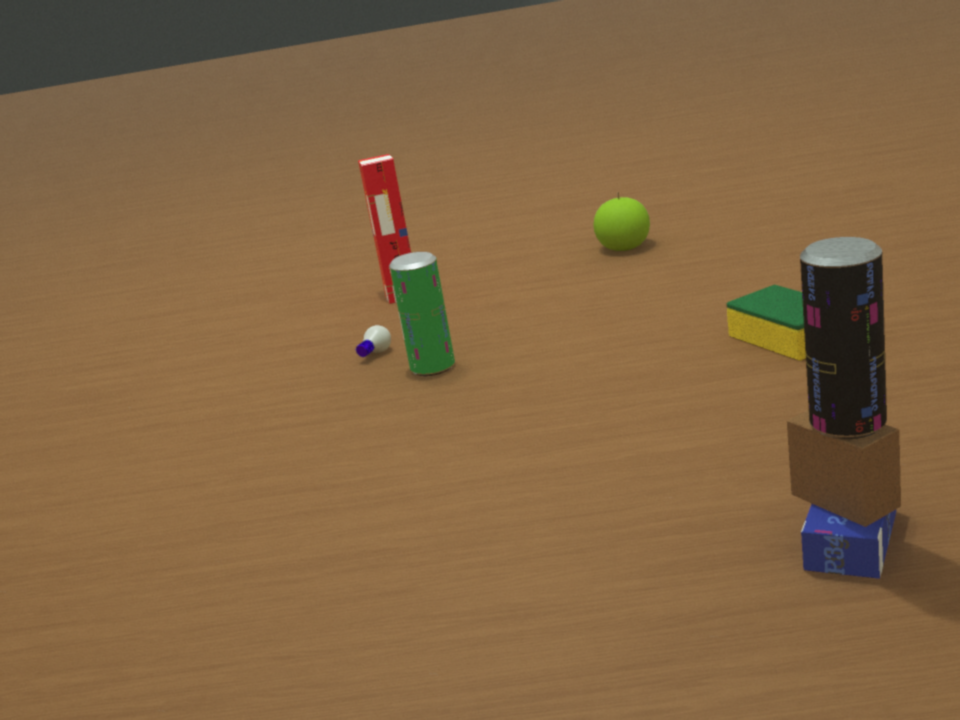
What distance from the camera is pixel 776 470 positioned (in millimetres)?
958

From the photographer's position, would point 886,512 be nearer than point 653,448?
Yes

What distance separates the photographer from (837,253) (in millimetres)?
747

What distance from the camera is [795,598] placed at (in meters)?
0.790

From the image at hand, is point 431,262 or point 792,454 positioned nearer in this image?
point 792,454

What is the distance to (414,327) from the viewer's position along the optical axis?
1255 millimetres

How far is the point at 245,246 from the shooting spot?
1.973 m

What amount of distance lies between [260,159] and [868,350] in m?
2.198

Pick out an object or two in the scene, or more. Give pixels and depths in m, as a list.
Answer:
- box (385, 215): 1.502 m

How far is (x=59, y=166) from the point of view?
3161mm

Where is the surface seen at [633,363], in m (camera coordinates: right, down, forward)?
(0.167, 0.004, 1.220)

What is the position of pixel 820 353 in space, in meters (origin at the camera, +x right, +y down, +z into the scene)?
(0.233, -0.004, 0.769)

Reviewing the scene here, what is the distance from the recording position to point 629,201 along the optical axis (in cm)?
156.7

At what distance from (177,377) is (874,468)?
2.977ft

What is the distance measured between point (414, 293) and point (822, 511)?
55.6 cm

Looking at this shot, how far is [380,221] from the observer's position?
150.3 centimetres

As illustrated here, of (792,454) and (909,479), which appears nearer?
(792,454)

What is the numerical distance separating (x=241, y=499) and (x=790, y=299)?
0.611 metres
